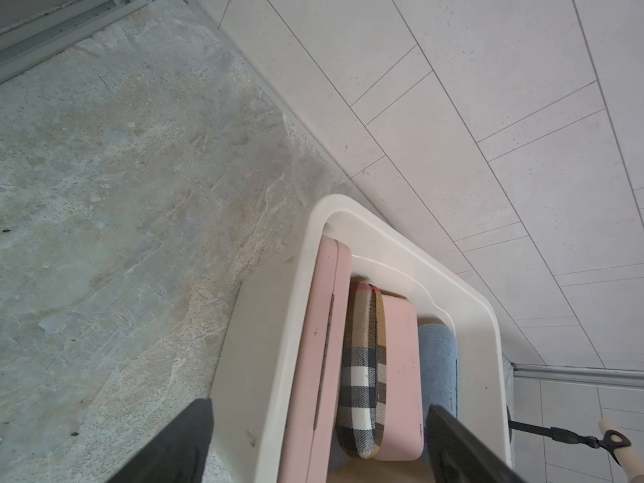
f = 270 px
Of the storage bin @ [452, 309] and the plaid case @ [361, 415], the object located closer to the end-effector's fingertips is the plaid case.
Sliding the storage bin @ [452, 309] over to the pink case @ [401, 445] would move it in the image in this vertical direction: down.
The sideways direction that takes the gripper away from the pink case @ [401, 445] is left.
